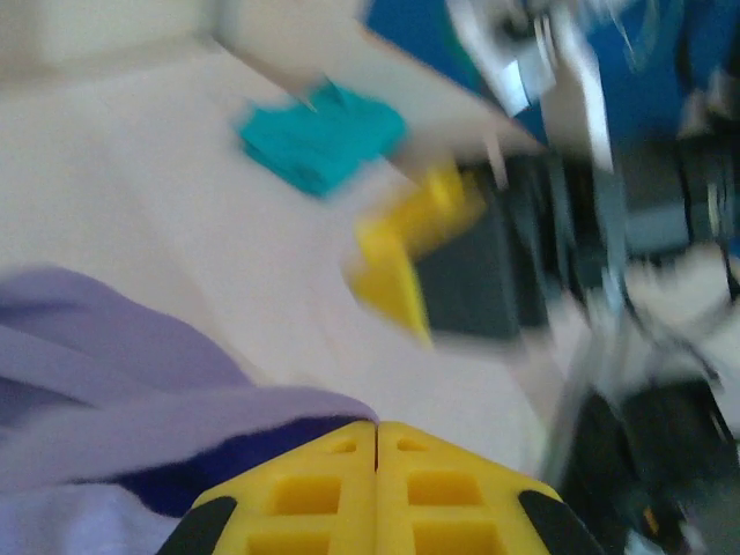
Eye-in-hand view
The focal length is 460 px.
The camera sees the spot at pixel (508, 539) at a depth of 5.6 centimetres.
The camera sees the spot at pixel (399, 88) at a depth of 65.8 centimetres.
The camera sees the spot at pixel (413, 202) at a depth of 22.4 centimetres.
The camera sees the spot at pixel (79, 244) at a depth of 41.9 centimetres.
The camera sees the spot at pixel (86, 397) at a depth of 28.8 centimetres.
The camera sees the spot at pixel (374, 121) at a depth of 64.4 centimetres.
